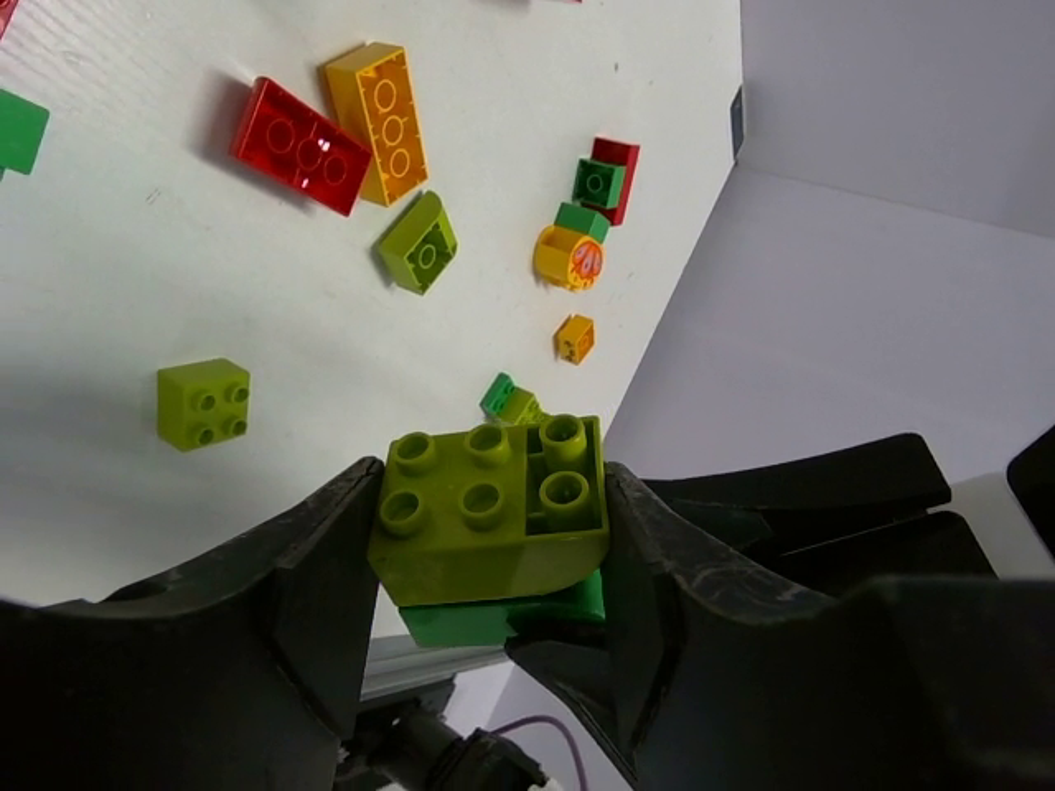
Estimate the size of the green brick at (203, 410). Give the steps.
Real size ≈ 3.7 cm
Endpoints: (203, 361), (203, 445)
Size in the image = 445 − 361 = 84 px
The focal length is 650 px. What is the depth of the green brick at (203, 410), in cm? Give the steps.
Depth = focal length × real size / size in the image = 650 × 3.7 / 84 = 28.6 cm
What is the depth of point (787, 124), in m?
0.80
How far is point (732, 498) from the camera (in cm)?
17.5
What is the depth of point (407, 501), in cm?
13.1
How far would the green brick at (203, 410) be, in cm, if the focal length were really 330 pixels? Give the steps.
Depth = focal length × real size / size in the image = 330 × 3.7 / 84 = 14.5 cm
